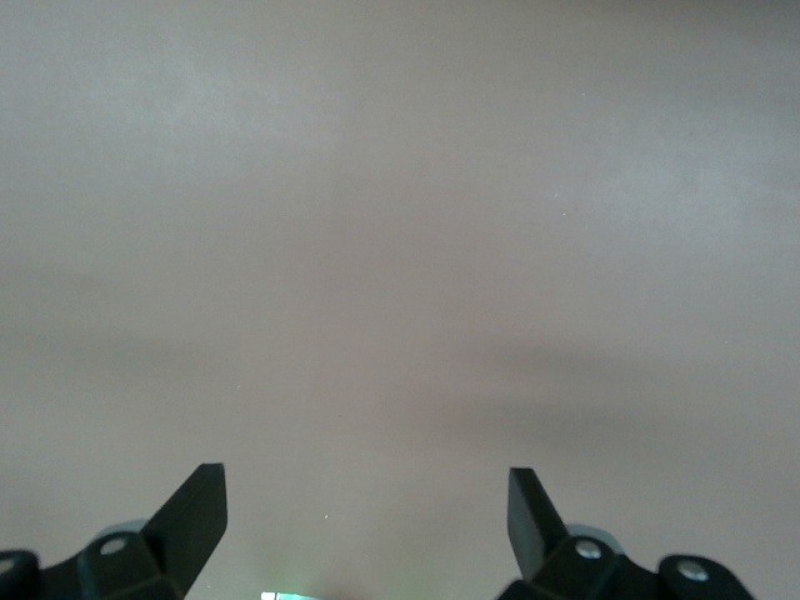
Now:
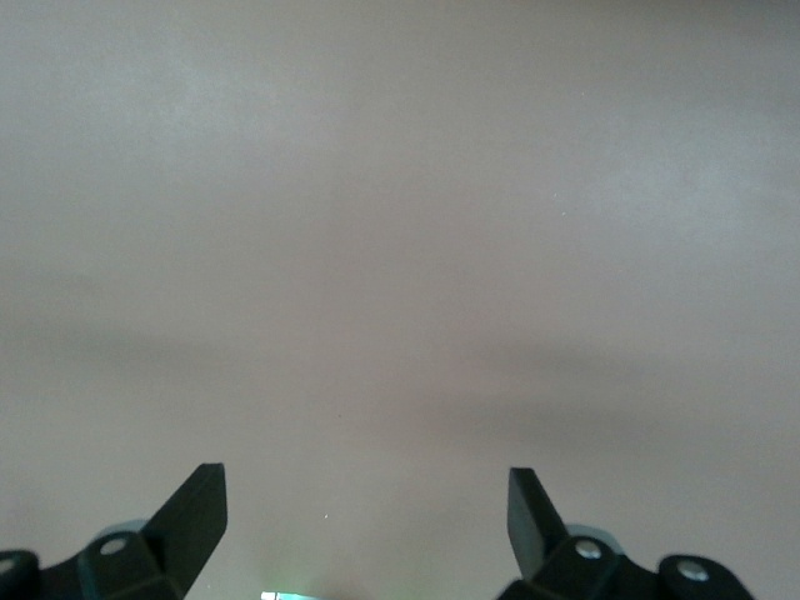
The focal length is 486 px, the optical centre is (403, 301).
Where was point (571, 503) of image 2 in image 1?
[571, 503]
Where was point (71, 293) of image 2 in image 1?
[72, 292]
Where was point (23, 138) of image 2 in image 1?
[24, 137]
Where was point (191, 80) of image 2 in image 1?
[193, 80]
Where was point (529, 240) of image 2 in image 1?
[530, 240]
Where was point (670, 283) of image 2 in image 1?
[671, 283]
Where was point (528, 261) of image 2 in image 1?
[528, 262]
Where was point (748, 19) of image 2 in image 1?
[748, 20]
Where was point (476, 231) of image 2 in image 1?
[477, 232]
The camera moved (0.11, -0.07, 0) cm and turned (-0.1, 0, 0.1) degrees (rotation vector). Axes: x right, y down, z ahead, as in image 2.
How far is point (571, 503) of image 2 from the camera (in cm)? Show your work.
Same point in image 1: (571, 503)
Lens distortion: small
Without the rotation = (571, 503) rotated by (0.1, 0, -0.1) degrees = (571, 502)
Shift in y = 502 − 503 = -1 px, too small to triangulate
Estimated depth ≈ 61.2 cm
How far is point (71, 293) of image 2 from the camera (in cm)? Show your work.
Same point in image 1: (72, 292)
Lens distortion: small
Without the rotation = (72, 292) rotated by (0.1, 0, -0.1) degrees = (72, 292)
Shift in x = 72 − 71 = 1 px, too small to triangulate
Estimated depth ≈ 56.1 cm
